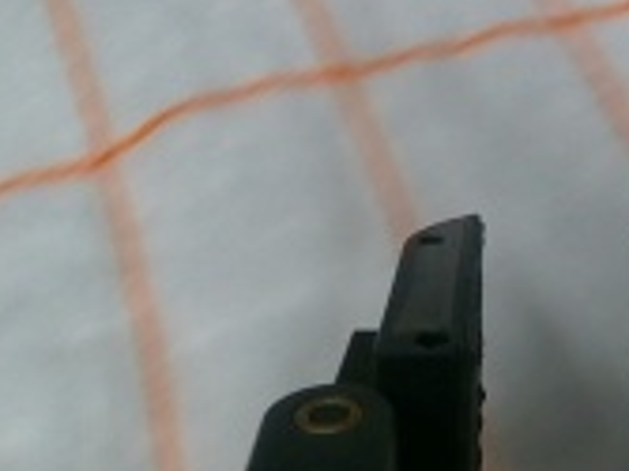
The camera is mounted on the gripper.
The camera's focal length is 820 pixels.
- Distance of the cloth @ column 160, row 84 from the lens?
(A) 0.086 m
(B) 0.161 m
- (B)
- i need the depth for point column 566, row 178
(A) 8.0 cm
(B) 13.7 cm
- (B)
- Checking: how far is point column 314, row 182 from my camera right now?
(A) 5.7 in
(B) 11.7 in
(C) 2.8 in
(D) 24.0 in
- (A)
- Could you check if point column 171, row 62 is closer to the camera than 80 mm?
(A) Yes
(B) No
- (B)
